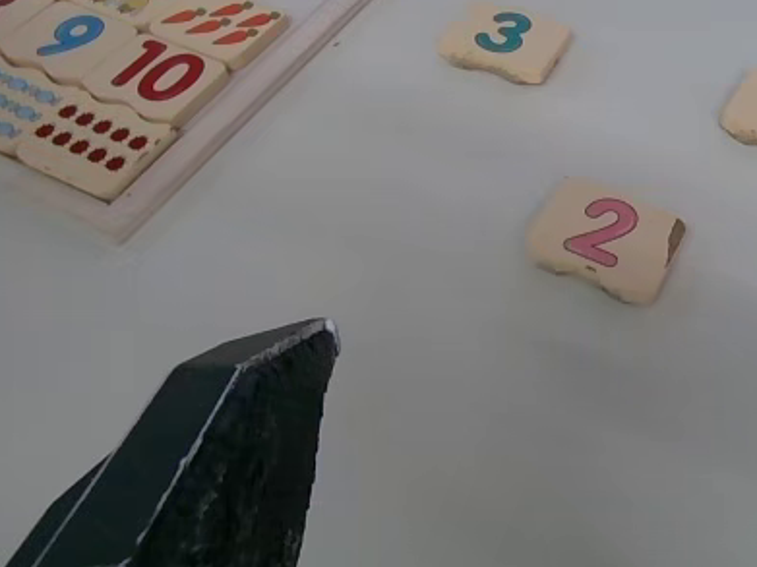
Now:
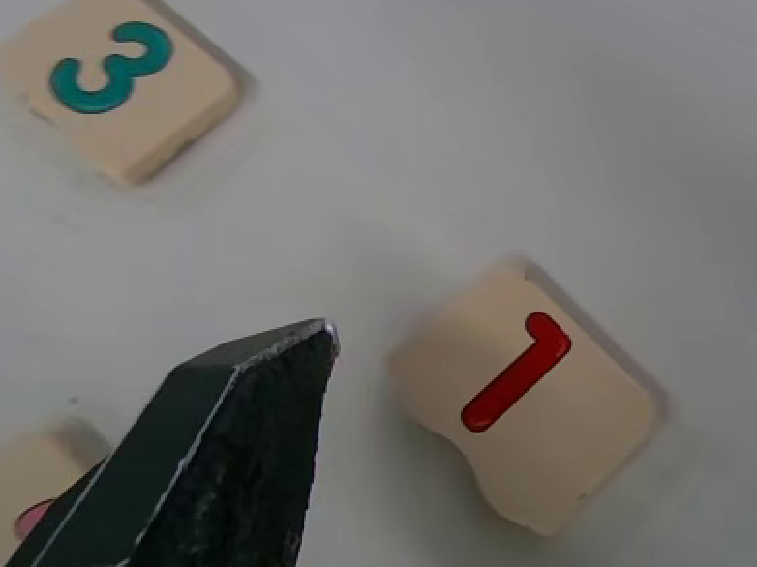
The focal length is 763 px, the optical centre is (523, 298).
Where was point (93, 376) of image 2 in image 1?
[563, 167]
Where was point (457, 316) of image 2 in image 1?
[736, 101]
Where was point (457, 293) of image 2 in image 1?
[729, 95]
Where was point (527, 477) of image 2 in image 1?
out of view
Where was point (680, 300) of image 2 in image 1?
out of view
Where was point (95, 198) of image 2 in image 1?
[510, 101]
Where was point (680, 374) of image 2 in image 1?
out of view
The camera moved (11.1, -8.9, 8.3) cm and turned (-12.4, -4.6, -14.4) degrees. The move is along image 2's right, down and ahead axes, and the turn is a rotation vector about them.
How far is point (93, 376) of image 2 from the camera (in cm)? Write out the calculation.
In image 1: (563, 167)
Lens distortion: small
Without the rotation = (563, 167) rotated by (12.4, 4.6, 14.4) degrees = (684, 11)
Shift in x = 684 − 93 = 591 px
Pixels from centre = 684 − 523 = 161 px
Depth = (focal length × move right − pixels from centre × move ahead) ÷ shift = (763 × 11.1 − 161 × 8.3) ÷ 591 = (8469.3 − 1336.3) ÷ 591 = 7133 ÷ 591 = 12.1 cm
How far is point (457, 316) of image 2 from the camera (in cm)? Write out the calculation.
In image 1: (736, 101)
Lens distortion: small
Without the rotation = (736, 101) rotated by (12.4, 4.6, 14.4) degrees = (892, -19)
Shift in x = 892 − 457 = 435 px
Pixels from centre = 892 − 523 = 369 px
Depth = (focal length × move right − pixels from centre × move ahead) ÷ shift = (763 × 11.1 − 369 × 8.3) ÷ 435 = (8469.3 − 3062.7) ÷ 435 = 5406.6 ÷ 435 = 12.4 cm
